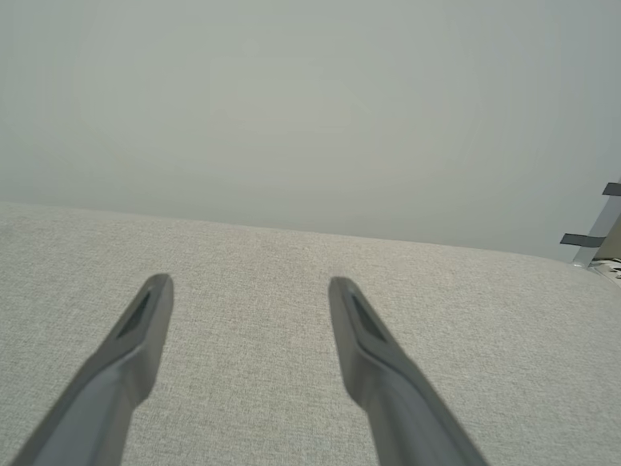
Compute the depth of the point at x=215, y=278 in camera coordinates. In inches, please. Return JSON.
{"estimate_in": 13.9}
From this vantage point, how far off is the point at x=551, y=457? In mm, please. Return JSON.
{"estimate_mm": 260}
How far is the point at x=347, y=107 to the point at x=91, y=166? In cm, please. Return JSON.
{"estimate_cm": 45.5}
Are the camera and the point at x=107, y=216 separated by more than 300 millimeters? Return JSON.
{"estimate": true}
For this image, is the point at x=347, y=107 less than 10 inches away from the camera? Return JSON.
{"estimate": false}
